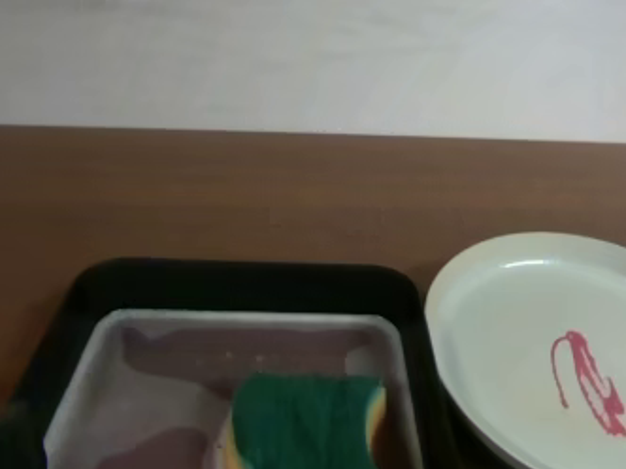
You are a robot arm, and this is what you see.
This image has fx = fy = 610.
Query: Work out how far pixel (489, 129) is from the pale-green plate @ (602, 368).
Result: The direct distance between pixel (489, 129) and the pale-green plate @ (602, 368) works out to 35.1 cm.
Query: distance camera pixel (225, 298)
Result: Pixel (225, 298) appears at a camera distance of 36.5 cm.
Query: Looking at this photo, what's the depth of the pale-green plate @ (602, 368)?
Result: From the viewpoint of this photo, the pale-green plate @ (602, 368) is 33.3 cm away.
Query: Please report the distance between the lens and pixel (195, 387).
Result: In this image, the depth of pixel (195, 387) is roughly 32.0 cm.
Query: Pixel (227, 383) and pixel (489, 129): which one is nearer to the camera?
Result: Of pixel (227, 383) and pixel (489, 129), the camera is closer to pixel (227, 383).
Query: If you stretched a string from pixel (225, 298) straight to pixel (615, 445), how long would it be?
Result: The Euclidean distance from pixel (225, 298) to pixel (615, 445) measures 22.2 cm.
